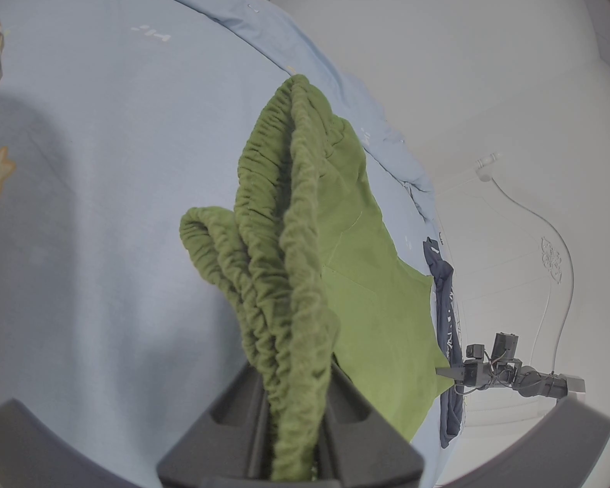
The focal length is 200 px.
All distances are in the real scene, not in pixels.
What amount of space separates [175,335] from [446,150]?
1.78 meters

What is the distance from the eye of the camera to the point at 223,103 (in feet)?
0.54

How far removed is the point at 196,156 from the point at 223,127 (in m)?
0.05

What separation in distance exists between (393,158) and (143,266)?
0.66 m

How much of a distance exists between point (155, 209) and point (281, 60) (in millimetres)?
409

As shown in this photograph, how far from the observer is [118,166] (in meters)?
0.09

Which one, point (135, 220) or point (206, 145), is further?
point (206, 145)

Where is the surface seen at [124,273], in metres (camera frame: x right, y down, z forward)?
(-0.089, 0.015, 0.076)

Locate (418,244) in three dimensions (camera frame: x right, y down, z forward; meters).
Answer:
(0.340, 0.000, 0.561)

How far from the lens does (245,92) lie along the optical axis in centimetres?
20.0

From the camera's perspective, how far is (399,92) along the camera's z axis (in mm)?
1151

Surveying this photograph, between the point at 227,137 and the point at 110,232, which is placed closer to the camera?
the point at 110,232

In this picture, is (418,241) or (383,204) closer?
(383,204)

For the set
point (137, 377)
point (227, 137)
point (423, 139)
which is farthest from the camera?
point (423, 139)

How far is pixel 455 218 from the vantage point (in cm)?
101.9

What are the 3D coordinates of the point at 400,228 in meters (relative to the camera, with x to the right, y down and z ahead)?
(0.228, -0.036, 0.454)

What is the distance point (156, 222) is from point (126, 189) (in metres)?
0.03

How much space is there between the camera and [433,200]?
2.638ft

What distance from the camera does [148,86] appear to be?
0.11 m

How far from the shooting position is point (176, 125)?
122 mm

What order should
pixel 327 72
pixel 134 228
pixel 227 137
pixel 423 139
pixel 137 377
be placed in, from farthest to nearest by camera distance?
1. pixel 423 139
2. pixel 327 72
3. pixel 227 137
4. pixel 134 228
5. pixel 137 377

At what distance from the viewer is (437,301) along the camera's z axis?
0.55 m

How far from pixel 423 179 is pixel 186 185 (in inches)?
34.58
